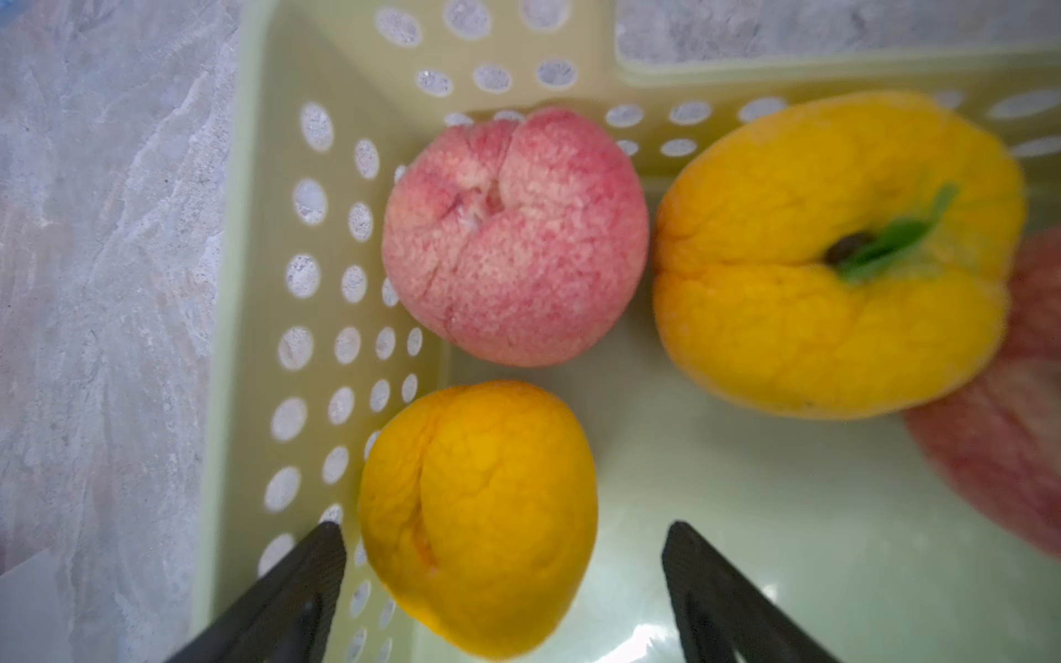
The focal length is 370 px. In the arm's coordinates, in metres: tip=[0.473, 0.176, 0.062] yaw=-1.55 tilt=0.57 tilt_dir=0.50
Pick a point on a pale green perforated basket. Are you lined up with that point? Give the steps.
Pale green perforated basket: pixel (321, 241)
Where the gripper would land: (509, 543)
Gap right in the picture ≈ -0.040 m
Gap up in the picture ≈ 0.070 m
Picture right, in the arm's axes = (cos(yaw), sin(yaw)) = (cos(-1.55), sin(-1.55)) = (0.021, -1.000)
Picture up, in the arm's axes = (-sin(yaw), cos(yaw)) = (1.000, 0.021)
Move = gap right * picture right + gap up * picture up = -0.040 * (0.021, -1.000) + 0.070 * (1.000, 0.021) = (0.069, 0.041) m
New position = tip + move = (0.473, 0.176) + (0.069, 0.041) = (0.542, 0.217) m
Length of the move = sqrt(0.069^2 + 0.041^2) = 0.080 m
Lined up (within 0.02 m)? 0.080 >= 0.02, so no
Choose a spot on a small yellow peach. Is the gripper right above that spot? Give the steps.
Small yellow peach: pixel (479, 517)
Where the gripper would land: (509, 543)
Gap right in the picture ≈ -0.003 m
Gap up in the picture ≈ 0.011 m
Picture right, in the arm's axes = (cos(yaw), sin(yaw)) = (cos(-1.55), sin(-1.55)) = (0.021, -1.000)
Picture up, in the arm's axes = (-sin(yaw), cos(yaw)) = (1.000, 0.021)
Move = gap right * picture right + gap up * picture up = -0.003 * (0.021, -1.000) + 0.011 * (1.000, 0.021) = (0.011, 0.003) m
New position = tip + move = (0.473, 0.176) + (0.011, 0.003) = (0.484, 0.179) m
Length of the move = sqrt(0.011^2 + 0.003^2) = 0.011 m
Lined up (within 0.02 m)? 0.011 < 0.02, so yes
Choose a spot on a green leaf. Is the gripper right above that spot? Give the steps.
Green leaf: pixel (893, 242)
Where the gripper would land: (509, 543)
Gap right in the picture ≈ 0.072 m
Gap up in the picture ≈ 0.064 m
Picture right, in the arm's axes = (cos(yaw), sin(yaw)) = (cos(-1.55), sin(-1.55)) = (0.021, -1.000)
Picture up, in the arm's axes = (-sin(yaw), cos(yaw)) = (1.000, 0.021)
Move = gap right * picture right + gap up * picture up = 0.072 * (0.021, -1.000) + 0.064 * (1.000, 0.021) = (0.066, -0.071) m
New position = tip + move = (0.473, 0.176) + (0.066, -0.071) = (0.539, 0.105) m
Length of the move = sqrt(0.066^2 + (-0.071)^2) = 0.097 m
Lined up (within 0.02 m)? 0.097 >= 0.02, so no
